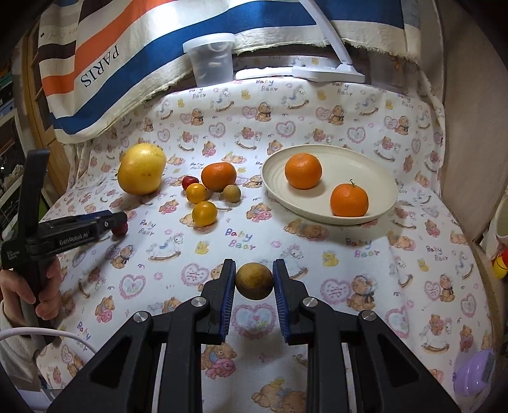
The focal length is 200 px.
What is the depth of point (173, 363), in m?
0.044
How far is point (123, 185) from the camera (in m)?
0.252
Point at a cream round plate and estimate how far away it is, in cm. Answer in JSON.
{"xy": [341, 164], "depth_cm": 29.6}
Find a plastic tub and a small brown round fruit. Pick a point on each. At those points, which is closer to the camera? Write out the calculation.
Plastic tub: at (209, 52), depth ~ 25.9 cm
Small brown round fruit: at (253, 278), depth ~ 10.6 cm
Compare the depths: 10.6 < 25.9
Answer: small brown round fruit
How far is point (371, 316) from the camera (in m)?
0.063
